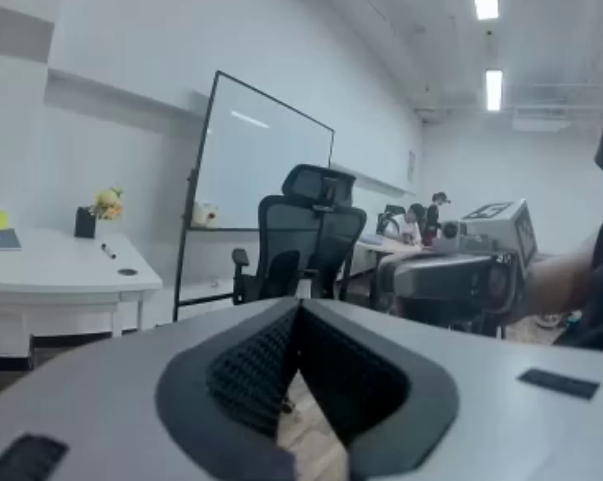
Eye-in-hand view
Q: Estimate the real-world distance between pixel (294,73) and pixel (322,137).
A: That's roughly 60.7 cm.
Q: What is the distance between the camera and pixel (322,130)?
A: Depth: 193.2 cm.
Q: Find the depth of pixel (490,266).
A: 19.7 cm, roughly.
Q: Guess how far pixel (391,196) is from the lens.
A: About 422.9 cm from the camera.
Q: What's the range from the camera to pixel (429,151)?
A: I'd estimate 482.5 cm.
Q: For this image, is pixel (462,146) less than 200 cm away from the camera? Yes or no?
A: no
